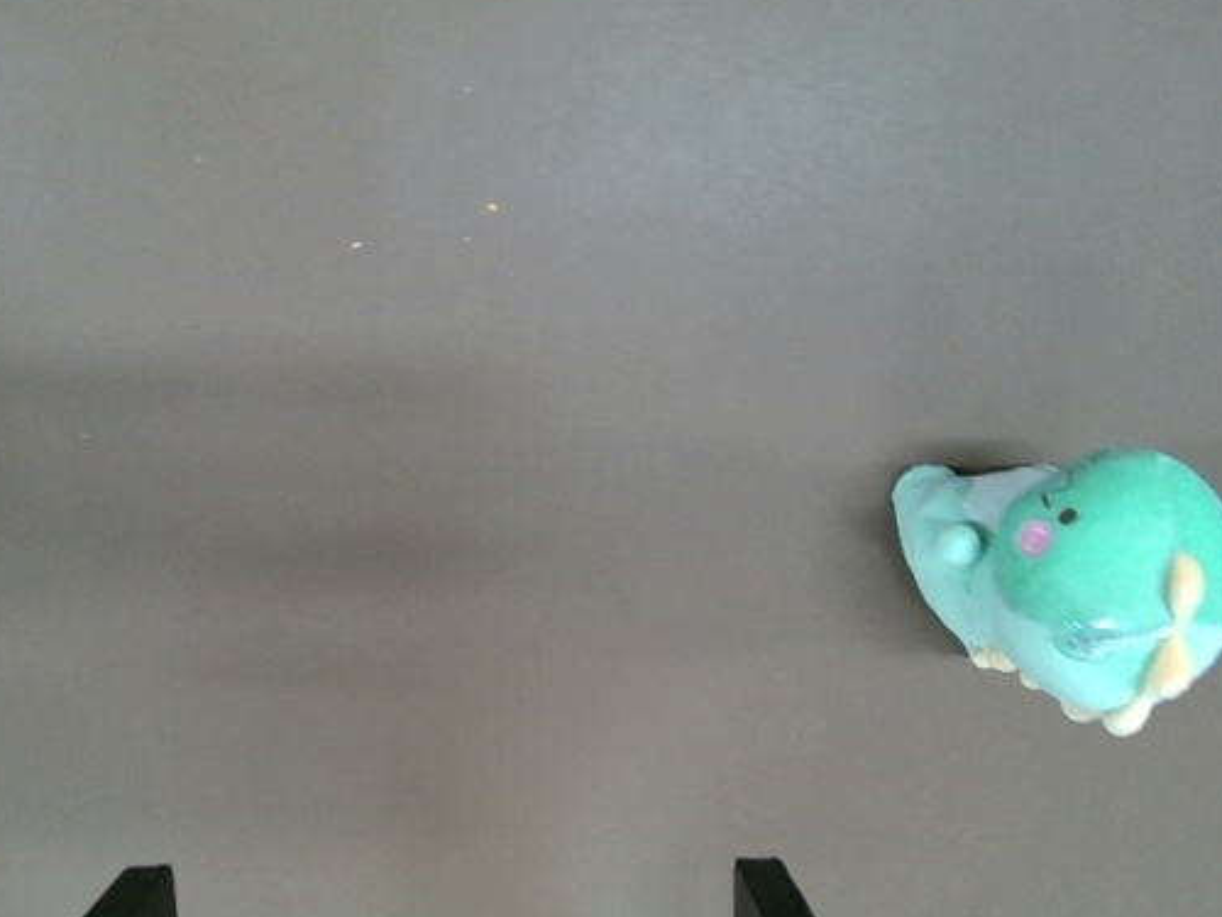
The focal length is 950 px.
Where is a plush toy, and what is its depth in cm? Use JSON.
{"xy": [1091, 580], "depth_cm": 42.3}
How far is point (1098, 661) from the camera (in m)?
0.430
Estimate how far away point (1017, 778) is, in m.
0.639
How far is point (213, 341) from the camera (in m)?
0.562
